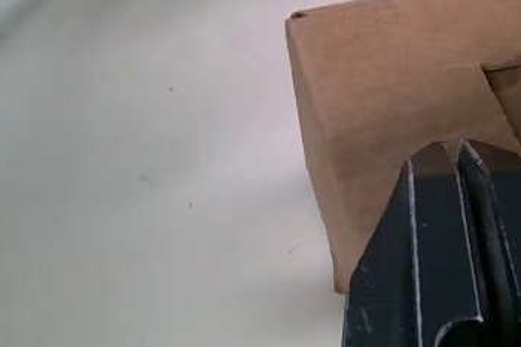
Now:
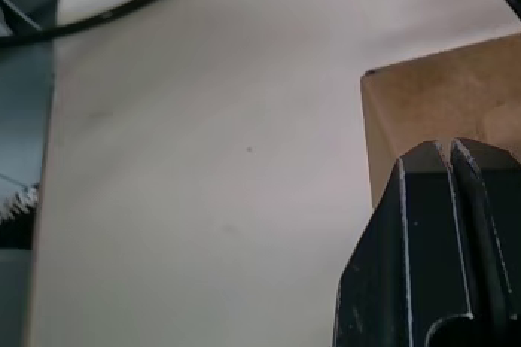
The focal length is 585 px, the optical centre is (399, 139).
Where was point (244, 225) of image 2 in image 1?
[150, 180]
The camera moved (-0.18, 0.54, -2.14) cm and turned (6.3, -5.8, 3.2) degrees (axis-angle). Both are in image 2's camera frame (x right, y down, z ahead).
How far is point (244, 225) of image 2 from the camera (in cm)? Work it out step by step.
Same point in image 1: (150, 180)
Lens distortion: small
Without the rotation = (150, 180) rotated by (-6.3, 5.8, -3.2) degrees = (219, 255)
Parallax in y = 255 − 225 = 30 px
Pixels from centre = 255 − 139 = 116 px
Depth = (focal length × move down − pixels from centre × move ahead) ÷ parallax = (585 × 0.54 − 116 × (-2.14)) ÷ 30 = (315.9 − (-248.24)) ÷ 30 = 564.14 ÷ 30 = 18.8 cm
